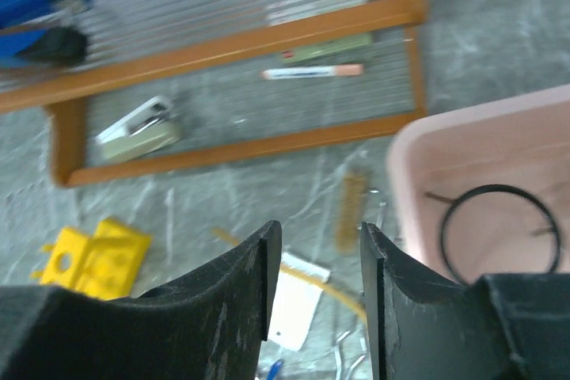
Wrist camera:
[request] Pulling the pink bin at (564, 142) toward the side edge of the photo it's closest to: left or right?
[reply] right
[request] For a narrow frame that holds only half the photo, right or left, which half should go in so the part of the pink bin at (564, 142) is excluded?
[reply] left
